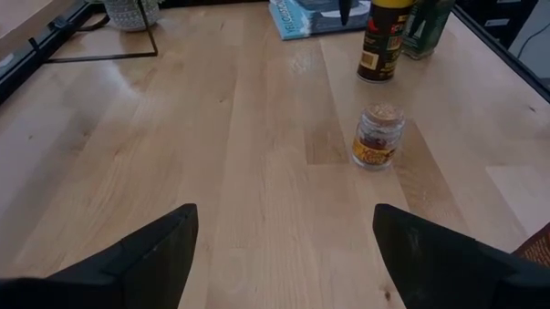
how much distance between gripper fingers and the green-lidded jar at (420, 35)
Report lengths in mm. 417
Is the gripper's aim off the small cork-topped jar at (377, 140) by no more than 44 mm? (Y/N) N.
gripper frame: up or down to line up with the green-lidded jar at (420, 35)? up
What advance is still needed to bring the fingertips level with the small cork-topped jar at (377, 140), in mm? 161
